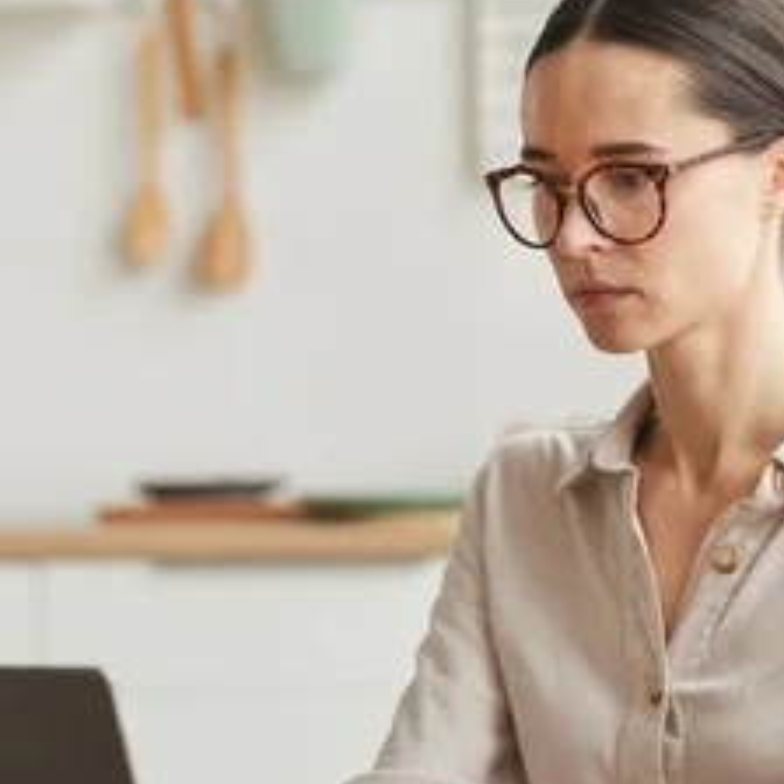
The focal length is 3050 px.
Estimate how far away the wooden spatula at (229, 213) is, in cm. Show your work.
Edge pixels: (238, 54), (211, 293)
Real size parallel to the image plane ≈ 35.8 cm
Apparent size = √((238 - 211)² + (293 - 54)²) = 241 px
Depth = focal length × real size / apparent size = 3050 × 35.8 / 241 = 453.1 cm
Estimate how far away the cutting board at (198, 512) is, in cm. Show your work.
Edge pixels: (97, 513), (299, 508)
Real size parallel to the image plane ≈ 27.4 cm
Apparent size = √((299 - 97)² + (513 - 508)²) = 202 px
Depth = focal length × real size / apparent size = 3050 × 27.4 / 202 = 413.7 cm
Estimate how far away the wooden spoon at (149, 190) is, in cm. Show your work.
Edge pixels: (145, 22), (145, 270)
Real size parallel to the image plane ≈ 37.1 cm
Apparent size = 270 - 22 = 248 px
Depth = focal length × real size / apparent size = 3050 × 37.1 / 248 = 456.3 cm
